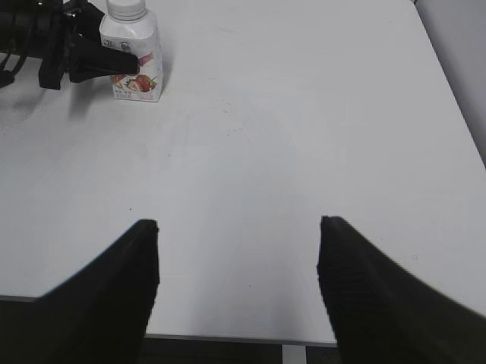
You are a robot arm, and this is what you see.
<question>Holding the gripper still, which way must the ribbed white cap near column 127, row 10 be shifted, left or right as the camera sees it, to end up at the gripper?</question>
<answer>Right</answer>
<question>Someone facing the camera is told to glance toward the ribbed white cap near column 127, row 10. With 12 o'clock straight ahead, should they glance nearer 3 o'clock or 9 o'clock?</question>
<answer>3 o'clock</answer>
